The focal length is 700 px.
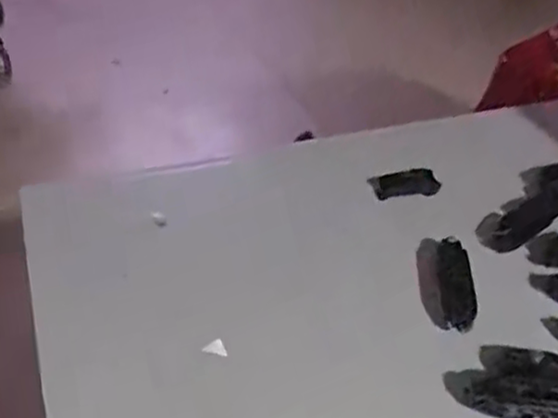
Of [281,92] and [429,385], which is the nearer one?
[429,385]

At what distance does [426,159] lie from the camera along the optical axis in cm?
55.2

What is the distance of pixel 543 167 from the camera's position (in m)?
0.564

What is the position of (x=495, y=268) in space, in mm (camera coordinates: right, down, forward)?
(146, 40, 476)

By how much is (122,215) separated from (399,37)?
30.4 cm

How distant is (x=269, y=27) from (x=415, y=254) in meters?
0.200

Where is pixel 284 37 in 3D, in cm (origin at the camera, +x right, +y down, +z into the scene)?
(0.4, -13.5, 55.2)

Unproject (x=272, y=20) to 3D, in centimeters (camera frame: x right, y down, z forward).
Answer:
(-0.5, -13.9, 52.0)

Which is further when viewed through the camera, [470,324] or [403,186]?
[403,186]

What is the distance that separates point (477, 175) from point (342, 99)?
180mm

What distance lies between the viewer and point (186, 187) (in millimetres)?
496

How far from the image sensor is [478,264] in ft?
1.535

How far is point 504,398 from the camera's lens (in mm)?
386

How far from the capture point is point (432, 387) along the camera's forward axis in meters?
0.406

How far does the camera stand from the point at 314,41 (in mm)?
573

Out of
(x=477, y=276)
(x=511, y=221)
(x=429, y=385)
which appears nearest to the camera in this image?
(x=429, y=385)

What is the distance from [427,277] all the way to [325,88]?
0.840 ft

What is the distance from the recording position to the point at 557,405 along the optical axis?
382 mm

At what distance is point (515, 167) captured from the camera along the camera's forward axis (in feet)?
1.835

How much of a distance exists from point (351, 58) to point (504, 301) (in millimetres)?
269

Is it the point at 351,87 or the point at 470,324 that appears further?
the point at 351,87

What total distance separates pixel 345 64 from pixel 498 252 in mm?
238

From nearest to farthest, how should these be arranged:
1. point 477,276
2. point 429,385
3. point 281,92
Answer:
point 429,385
point 477,276
point 281,92
